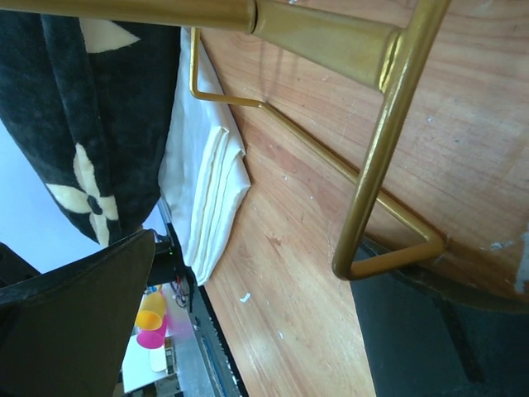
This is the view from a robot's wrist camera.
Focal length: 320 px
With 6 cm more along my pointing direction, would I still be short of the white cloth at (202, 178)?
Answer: Yes.
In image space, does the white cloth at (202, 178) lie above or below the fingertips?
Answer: Above.
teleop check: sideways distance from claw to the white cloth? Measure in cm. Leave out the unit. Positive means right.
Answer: -4.6
